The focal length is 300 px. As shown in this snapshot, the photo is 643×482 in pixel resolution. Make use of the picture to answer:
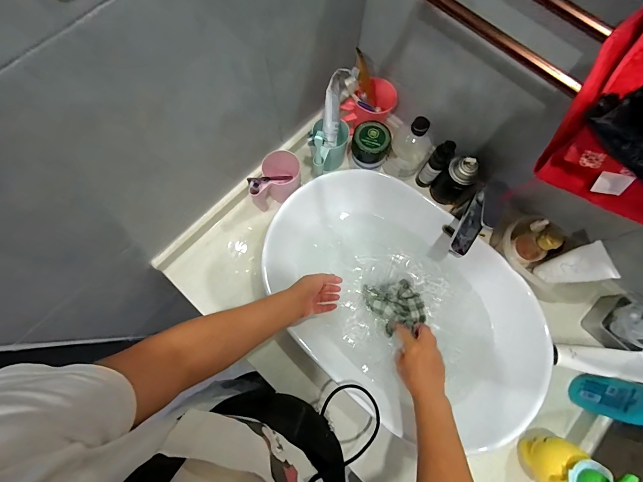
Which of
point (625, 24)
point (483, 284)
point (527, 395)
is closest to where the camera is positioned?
point (625, 24)

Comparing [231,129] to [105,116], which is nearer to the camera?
[105,116]

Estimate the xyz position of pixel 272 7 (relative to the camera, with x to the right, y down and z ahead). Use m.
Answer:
(-0.066, -0.316, 0.406)

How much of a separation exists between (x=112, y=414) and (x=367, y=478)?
482 millimetres

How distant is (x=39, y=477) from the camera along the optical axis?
160mm

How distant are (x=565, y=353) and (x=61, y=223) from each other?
0.845 m

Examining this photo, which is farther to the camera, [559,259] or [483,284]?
[483,284]

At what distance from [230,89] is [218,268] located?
0.349 m

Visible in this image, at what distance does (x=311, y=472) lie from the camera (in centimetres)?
36.4

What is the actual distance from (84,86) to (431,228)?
2.078ft

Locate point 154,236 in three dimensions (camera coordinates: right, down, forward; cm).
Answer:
(-30.7, -0.8, 55.3)

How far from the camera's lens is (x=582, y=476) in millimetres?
438

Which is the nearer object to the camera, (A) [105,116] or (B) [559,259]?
(A) [105,116]

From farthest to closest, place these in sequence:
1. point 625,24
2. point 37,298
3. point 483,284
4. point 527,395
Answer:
1. point 483,284
2. point 527,395
3. point 37,298
4. point 625,24

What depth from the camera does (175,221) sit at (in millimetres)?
572

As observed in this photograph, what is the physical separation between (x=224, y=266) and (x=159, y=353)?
322 millimetres

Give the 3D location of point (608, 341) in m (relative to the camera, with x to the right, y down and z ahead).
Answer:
(0.561, 0.196, 0.585)

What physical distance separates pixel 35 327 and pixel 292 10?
0.620 meters

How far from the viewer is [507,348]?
0.573m

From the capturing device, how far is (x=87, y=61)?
0.951 ft

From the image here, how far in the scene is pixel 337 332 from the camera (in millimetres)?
622

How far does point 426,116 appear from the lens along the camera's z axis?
0.577m

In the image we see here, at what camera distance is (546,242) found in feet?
1.726
